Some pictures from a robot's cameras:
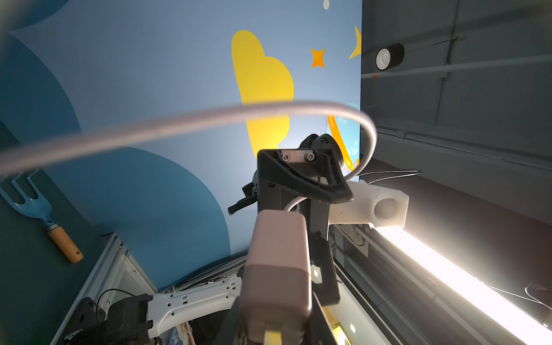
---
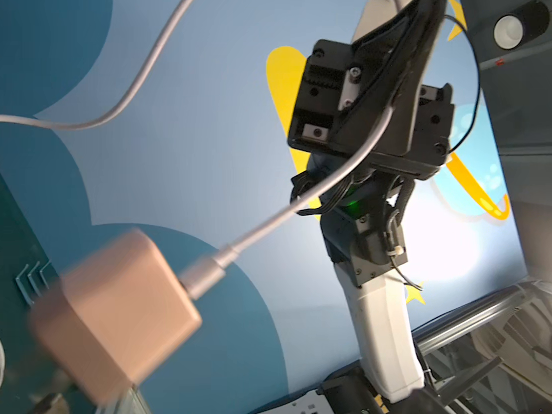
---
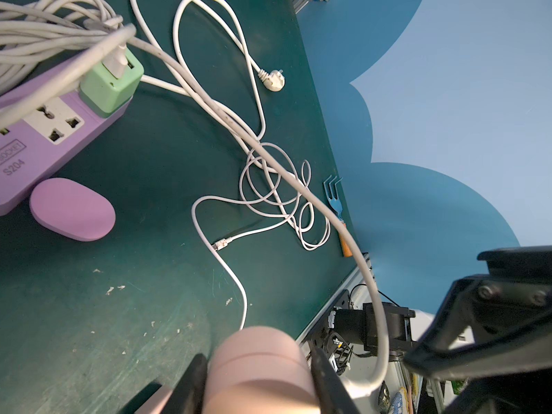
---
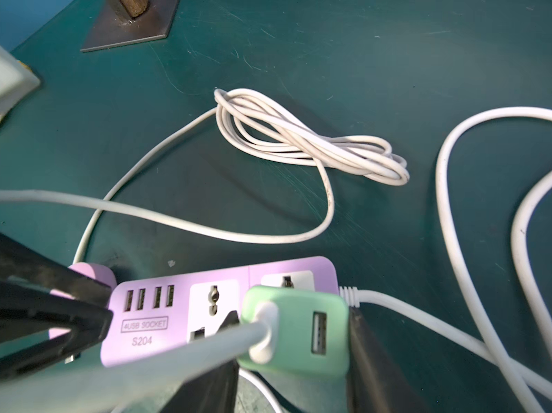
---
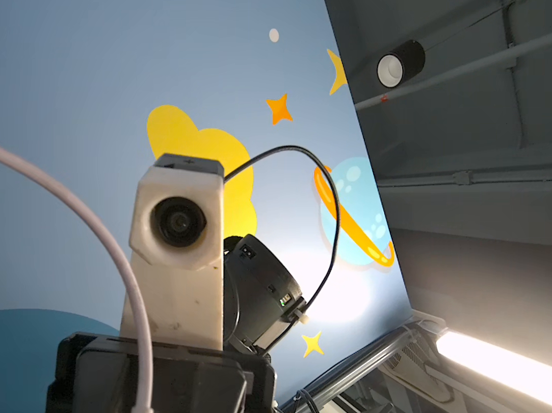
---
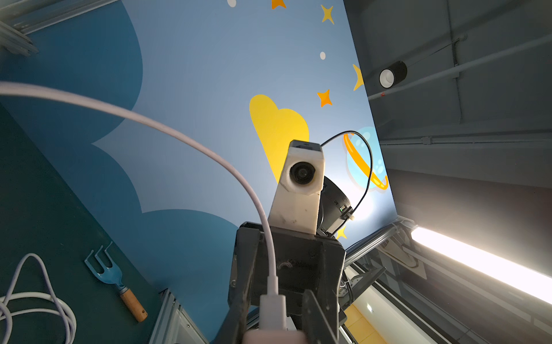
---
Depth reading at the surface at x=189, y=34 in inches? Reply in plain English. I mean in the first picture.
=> 18 inches, roughly.
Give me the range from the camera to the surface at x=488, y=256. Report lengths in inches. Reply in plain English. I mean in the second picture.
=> Estimated at 31 inches.
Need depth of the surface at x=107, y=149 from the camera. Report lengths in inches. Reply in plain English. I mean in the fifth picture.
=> About 21 inches.
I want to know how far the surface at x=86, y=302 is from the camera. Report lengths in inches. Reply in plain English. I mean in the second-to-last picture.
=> 21 inches or so.
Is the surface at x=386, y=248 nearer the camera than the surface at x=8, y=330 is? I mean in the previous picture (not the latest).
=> no
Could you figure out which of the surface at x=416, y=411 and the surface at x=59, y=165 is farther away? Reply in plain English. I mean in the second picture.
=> That's the surface at x=59, y=165.
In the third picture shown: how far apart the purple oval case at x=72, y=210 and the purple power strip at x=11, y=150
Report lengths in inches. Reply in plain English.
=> 2 inches
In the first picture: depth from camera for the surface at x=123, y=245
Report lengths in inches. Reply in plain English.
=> It's 24 inches away.
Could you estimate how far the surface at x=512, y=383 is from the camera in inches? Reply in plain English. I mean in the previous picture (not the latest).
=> Roughly 26 inches.
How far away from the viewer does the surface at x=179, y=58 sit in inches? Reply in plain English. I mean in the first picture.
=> The surface at x=179, y=58 sits about 18 inches away.
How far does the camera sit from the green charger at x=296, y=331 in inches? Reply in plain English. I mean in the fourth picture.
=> Estimated at 3 inches.
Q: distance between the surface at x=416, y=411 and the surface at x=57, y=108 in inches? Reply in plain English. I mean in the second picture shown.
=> Approximately 26 inches.
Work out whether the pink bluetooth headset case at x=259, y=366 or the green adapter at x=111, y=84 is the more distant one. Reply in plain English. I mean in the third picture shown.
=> The green adapter is the more distant one.
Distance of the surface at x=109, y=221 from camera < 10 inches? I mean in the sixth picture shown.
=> no
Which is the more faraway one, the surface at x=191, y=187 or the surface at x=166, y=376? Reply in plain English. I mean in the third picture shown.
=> I'd go with the surface at x=191, y=187.
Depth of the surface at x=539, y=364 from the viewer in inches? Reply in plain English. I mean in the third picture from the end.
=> Roughly 5 inches.
